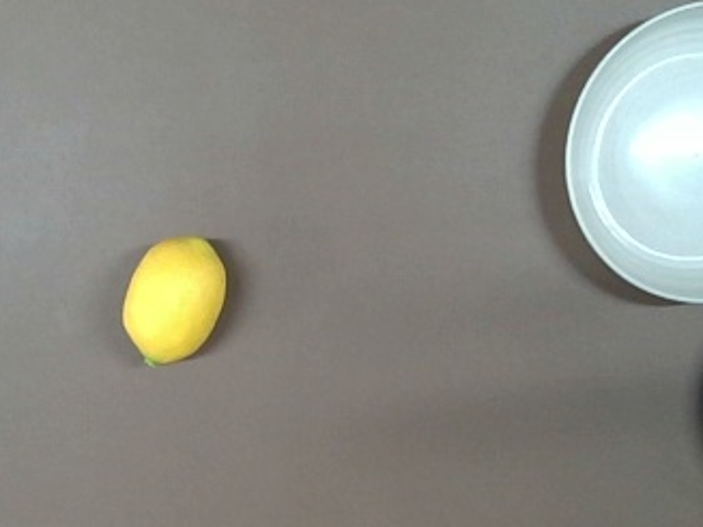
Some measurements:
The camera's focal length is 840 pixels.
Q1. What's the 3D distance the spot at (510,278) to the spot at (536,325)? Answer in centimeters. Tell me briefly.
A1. Straight line: 3.9 cm.

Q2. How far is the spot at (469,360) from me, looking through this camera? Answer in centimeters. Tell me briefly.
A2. Close to 60.6 cm.

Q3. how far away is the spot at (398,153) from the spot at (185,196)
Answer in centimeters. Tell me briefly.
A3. Roughly 15.0 cm.

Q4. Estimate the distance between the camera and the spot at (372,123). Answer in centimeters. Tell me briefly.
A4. Approximately 59.1 cm.

